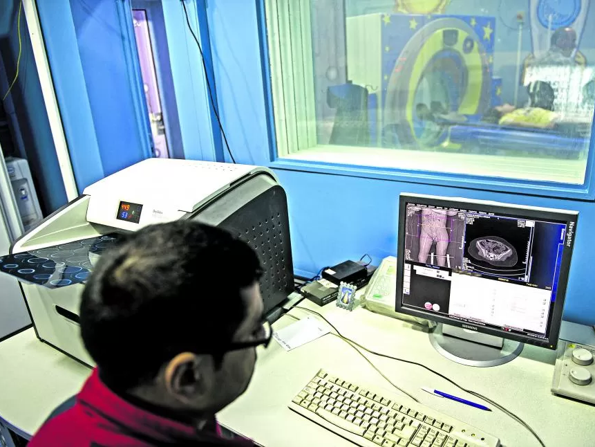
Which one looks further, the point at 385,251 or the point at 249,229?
the point at 385,251

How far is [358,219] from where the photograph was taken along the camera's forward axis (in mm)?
1677

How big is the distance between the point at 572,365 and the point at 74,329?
1332 millimetres

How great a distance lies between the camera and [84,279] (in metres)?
1.16

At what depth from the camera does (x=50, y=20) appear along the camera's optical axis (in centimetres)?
174

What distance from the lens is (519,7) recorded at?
130 cm

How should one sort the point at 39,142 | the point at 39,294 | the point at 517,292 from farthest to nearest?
1. the point at 39,142
2. the point at 39,294
3. the point at 517,292

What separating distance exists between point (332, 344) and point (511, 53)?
1025 mm

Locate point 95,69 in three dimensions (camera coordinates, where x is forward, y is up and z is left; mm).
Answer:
(1828, 613, 804)

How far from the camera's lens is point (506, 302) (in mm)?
1159

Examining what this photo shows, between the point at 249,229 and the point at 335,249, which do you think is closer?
the point at 249,229

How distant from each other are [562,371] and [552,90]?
2.59ft

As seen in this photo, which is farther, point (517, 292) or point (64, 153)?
point (64, 153)

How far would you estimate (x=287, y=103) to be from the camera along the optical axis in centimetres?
180

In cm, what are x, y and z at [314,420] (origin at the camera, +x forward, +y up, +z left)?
(106, -46, -4)

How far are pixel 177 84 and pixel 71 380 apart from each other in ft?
3.87

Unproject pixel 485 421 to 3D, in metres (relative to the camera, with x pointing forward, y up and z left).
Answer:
(1.03, -0.46, -0.43)

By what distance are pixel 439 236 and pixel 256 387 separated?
2.05 feet

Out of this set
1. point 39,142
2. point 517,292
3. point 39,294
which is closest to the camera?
point 517,292

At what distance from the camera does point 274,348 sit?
1344 mm

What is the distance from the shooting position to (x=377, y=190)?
1597mm

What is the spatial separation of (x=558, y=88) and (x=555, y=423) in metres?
0.91

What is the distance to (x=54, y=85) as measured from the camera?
1813 millimetres
